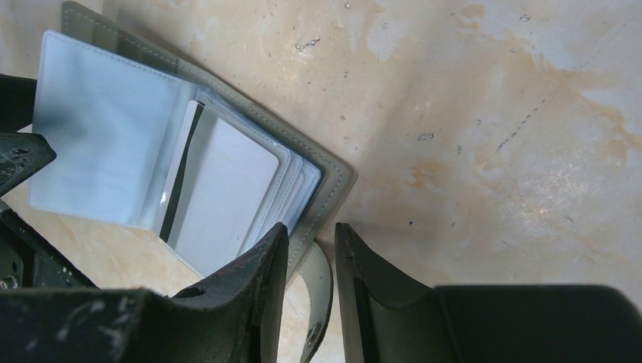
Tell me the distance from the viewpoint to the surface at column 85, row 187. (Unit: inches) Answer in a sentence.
The depth of the surface at column 85, row 187 is 6.5 in.

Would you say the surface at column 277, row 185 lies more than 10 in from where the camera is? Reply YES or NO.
NO

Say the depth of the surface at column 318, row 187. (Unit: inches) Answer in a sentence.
From where the picture was taken, the surface at column 318, row 187 is about 5.9 in away.

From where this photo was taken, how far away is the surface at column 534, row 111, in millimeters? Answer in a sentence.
The distance between the lens and the surface at column 534, row 111 is 112 mm.

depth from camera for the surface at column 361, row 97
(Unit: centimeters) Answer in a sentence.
Relative to the camera, the surface at column 361, row 97 sits at a depth of 13.4 cm.

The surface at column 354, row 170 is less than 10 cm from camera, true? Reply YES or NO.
NO

